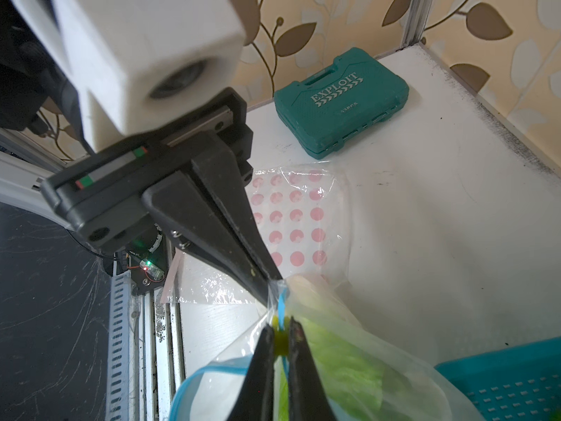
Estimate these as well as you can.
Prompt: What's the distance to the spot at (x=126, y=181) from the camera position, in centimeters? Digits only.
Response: 10.2

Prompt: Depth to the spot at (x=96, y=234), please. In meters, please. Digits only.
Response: 0.107

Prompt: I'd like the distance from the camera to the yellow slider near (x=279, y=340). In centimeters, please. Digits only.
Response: 8.9

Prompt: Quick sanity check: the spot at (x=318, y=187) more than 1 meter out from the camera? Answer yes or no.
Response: No

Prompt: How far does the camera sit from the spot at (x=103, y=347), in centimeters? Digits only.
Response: 42.2

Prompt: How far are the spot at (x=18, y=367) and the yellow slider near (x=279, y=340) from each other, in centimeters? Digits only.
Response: 63.8

